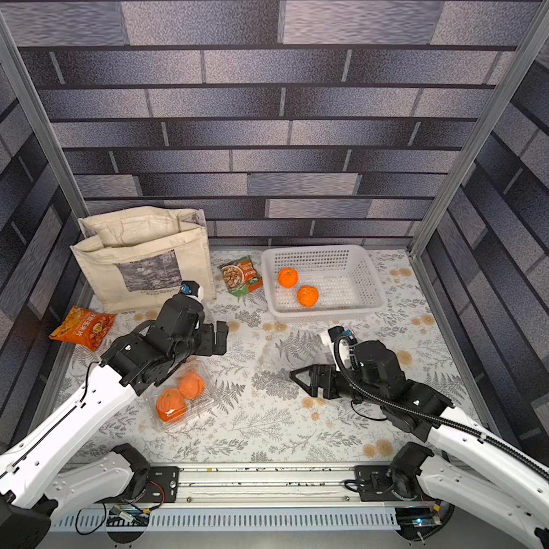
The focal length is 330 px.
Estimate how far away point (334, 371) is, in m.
0.678
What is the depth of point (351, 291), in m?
1.113
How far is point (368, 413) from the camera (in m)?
0.858
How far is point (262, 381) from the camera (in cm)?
91.6
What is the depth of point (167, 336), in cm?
53.4
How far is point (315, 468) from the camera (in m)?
0.790
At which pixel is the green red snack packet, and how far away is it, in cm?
(241, 278), 113.6 cm
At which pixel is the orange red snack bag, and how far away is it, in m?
(86, 328), 0.970 m
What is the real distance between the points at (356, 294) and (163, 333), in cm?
75.4
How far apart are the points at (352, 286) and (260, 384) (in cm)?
46.6
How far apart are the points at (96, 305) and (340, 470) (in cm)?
84.4
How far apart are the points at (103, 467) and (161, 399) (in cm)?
23.5
